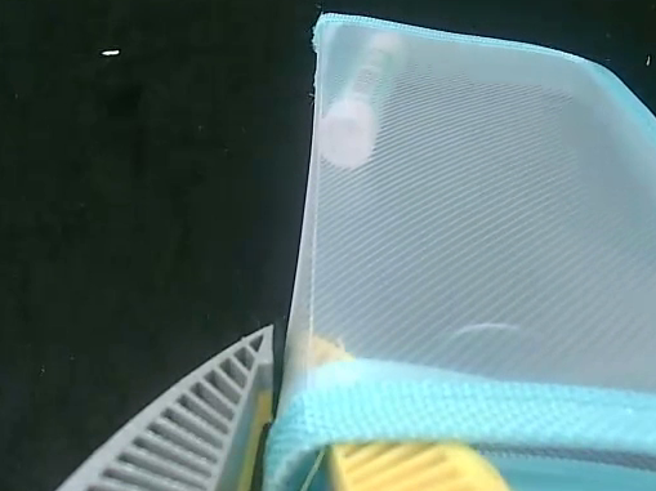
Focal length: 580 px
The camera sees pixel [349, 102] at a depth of 255 mm.
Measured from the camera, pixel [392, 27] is 270 mm away.
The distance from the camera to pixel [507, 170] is 243 mm.
